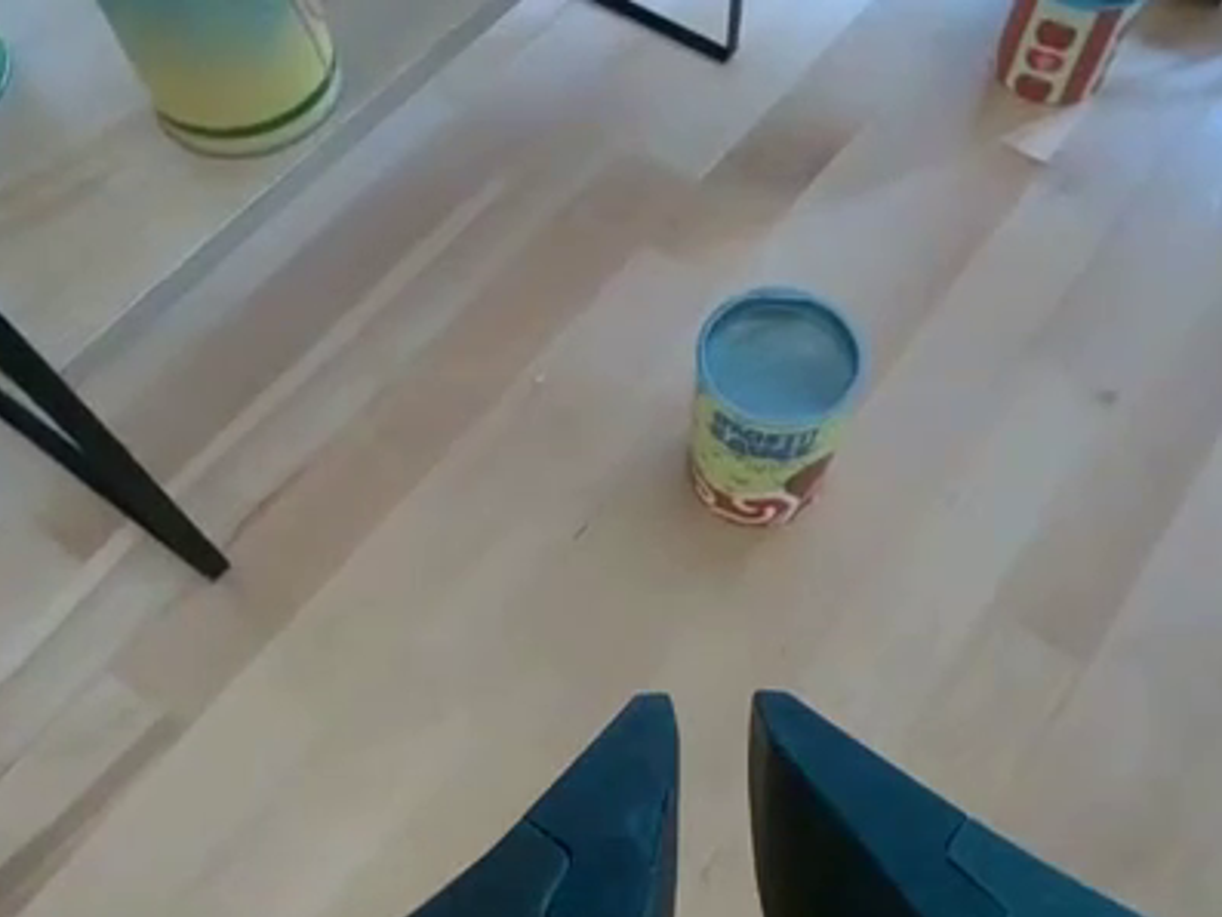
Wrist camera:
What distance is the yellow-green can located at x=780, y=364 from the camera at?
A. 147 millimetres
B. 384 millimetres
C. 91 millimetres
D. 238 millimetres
B
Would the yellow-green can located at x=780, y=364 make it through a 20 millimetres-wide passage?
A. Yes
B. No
B
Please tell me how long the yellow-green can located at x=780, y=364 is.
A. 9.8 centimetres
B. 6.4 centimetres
A
